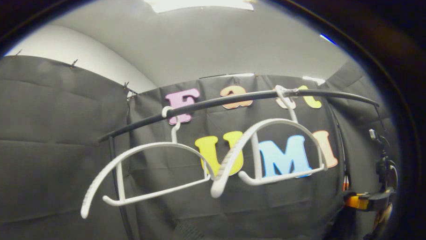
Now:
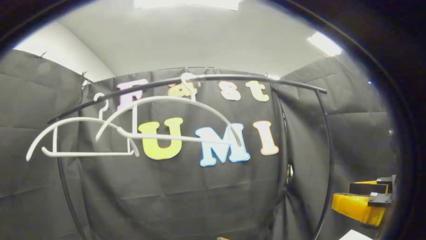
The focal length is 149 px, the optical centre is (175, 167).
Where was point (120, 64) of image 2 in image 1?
[158, 72]
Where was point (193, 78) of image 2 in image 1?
[286, 92]
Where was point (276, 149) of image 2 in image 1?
[335, 161]
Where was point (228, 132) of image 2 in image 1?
[289, 145]
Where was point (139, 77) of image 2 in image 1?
[188, 87]
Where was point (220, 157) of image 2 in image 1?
[283, 173]
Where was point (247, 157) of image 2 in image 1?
[310, 172]
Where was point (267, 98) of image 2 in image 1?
[319, 104]
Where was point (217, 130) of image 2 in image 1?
[279, 144]
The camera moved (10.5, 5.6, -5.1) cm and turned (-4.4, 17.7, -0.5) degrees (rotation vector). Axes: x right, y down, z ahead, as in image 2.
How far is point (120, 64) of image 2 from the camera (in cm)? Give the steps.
In image 1: (158, 72)
Lens distortion: too large to triangulate
Estimated depth ≈ 218.2 cm
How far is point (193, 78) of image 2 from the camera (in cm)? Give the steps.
In image 1: (286, 92)
Lens distortion: too large to triangulate
Estimated depth ≈ 28.7 cm
